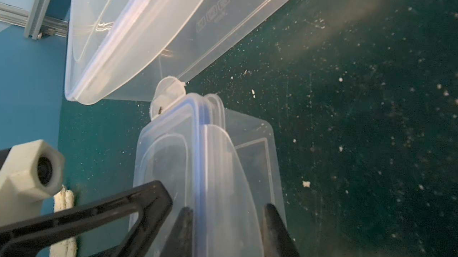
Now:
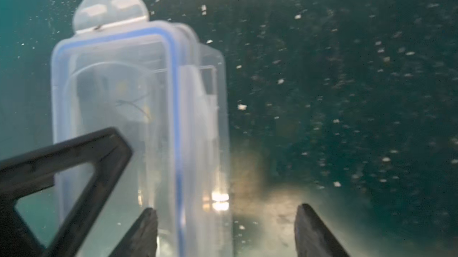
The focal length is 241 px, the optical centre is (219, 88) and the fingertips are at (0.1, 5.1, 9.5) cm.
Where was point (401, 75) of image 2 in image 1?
out of view
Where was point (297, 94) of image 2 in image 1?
[363, 161]
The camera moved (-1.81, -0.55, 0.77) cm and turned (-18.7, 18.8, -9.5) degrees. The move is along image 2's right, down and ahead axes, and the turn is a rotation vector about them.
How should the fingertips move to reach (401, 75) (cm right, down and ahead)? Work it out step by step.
In image 1: out of view, so can't triangulate
Depth by eye ~ 10.9 cm
Right of the camera = (x - centre x) * depth / focal length = (401 - 219) * 10.9 / 241 = 8.2 cm
Down from the camera = (y - centre y) * depth / focal length = (75 - 88) * 10.9 / 241 = -0.6 cm
From the fingertips = (right, down, depth) - fingertips = (8.2, -0.6, 10.9) - (0.1, 5.1, 9.5) = (8.1, -5.7, 1.4) cm
Between the fingers? no
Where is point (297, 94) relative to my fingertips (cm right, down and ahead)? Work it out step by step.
In image 1: (363, 161)
Lens distortion: small
With the camera's turn undone = (363, 161) rotated by (18.7, -18.8, 9.5) degrees = (261, 89)
Disparity in x = 261 - 297 = -36 px
Pixels from centre = 261 - 219 = 42 px
Depth = (focal length * move right - pixels from centre * move ahead) / disparity = (241 * (-1.81) - 42 * 0.77) / (-36) = (-436.21 - 32.34) / (-36) = -468.55 / (-36) = 13.0 cm
Right of the camera = (x - centre x) * depth / focal length = (297 - 219) * 13.0 / 241 = 4.2 cm
Down from the camera = (y - centre y) * depth / focal length = (94 - 88) * 13.0 / 241 = 0.3 cm
From the fingertips = (right, down, depth) - fingertips = (4.2, 0.3, 13.0) - (0.1, 5.1, 9.5) = (4.1, -4.8, 3.5) cm
Between the fingers? no
